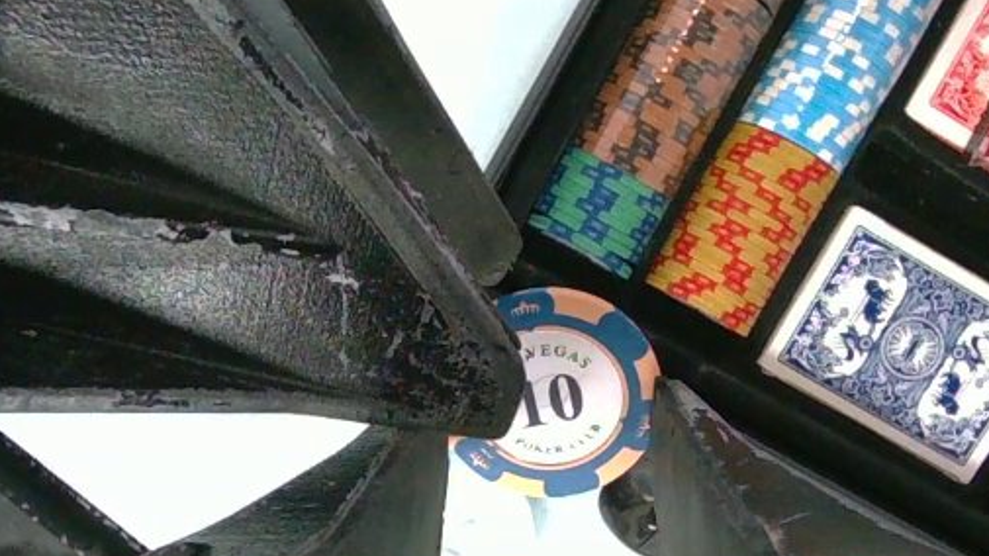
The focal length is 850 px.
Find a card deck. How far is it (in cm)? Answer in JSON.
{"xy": [909, 345], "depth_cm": 29.5}
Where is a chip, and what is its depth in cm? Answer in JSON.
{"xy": [576, 441], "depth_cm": 15.1}
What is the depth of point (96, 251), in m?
0.097
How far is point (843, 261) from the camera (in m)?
0.291
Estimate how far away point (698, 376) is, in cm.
28.1
